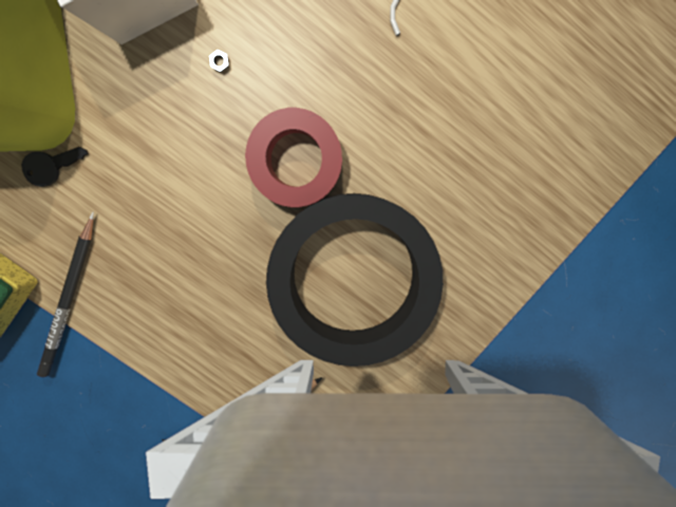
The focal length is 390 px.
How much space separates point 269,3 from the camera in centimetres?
22.4

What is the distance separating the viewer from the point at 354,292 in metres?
0.254

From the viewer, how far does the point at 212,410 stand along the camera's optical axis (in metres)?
0.270

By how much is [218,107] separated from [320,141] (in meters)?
0.069

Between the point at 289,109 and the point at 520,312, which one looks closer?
the point at 289,109

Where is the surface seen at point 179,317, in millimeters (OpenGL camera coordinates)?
(-105, -42, -258)

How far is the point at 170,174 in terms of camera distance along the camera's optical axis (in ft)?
0.792

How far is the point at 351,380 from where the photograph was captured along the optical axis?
0.872 feet

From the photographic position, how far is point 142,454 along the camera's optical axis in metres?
0.280

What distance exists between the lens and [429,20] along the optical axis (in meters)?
0.225

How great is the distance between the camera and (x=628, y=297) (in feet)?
0.844

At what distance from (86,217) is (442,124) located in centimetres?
22.9

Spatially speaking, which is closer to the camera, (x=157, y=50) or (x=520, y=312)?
(x=157, y=50)

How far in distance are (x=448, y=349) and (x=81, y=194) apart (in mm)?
255

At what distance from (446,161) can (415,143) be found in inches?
0.86

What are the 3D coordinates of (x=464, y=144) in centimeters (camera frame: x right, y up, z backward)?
(7.7, 6.7, -23.7)

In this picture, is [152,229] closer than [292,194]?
No
